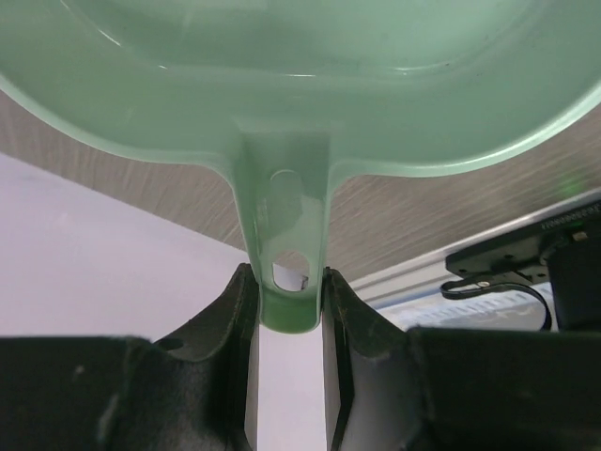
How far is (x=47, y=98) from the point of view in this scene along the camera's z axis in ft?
0.277

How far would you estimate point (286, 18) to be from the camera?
0.097 metres

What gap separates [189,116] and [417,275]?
0.292m

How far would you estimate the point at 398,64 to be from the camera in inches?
4.03

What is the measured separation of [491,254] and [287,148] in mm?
242

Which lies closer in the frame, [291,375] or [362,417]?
[362,417]

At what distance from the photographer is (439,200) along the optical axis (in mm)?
241

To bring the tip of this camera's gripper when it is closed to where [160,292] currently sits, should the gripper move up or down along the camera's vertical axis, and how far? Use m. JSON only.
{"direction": "down", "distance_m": 0.050}

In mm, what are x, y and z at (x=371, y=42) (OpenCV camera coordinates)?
(19, -50, 99)

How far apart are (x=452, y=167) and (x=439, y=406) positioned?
2.51 inches

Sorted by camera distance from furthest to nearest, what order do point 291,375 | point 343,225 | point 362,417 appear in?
point 291,375 > point 343,225 > point 362,417

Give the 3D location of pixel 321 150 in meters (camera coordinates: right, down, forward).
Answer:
(0.005, -0.020, 0.096)

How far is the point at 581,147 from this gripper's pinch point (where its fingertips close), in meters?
0.158

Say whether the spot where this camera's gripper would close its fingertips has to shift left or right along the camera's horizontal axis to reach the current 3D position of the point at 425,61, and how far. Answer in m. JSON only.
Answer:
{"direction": "right", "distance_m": 0.038}

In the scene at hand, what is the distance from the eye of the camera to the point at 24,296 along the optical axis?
1.065ft

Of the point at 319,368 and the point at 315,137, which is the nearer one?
the point at 315,137

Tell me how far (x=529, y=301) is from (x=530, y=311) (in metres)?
0.027

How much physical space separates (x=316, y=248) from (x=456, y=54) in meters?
0.067

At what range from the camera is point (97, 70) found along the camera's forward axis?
0.097 m

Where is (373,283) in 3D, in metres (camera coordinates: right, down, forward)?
(0.074, 0.057, 0.380)

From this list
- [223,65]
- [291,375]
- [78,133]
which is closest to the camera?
[78,133]

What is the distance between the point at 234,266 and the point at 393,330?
355 millimetres

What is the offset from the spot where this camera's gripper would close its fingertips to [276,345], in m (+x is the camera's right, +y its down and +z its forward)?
(-0.026, 0.122, 0.290)

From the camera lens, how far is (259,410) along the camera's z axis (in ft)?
1.320

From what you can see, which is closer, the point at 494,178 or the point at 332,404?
the point at 332,404

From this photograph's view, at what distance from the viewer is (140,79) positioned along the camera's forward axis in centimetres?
10.3

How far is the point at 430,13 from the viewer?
0.306ft
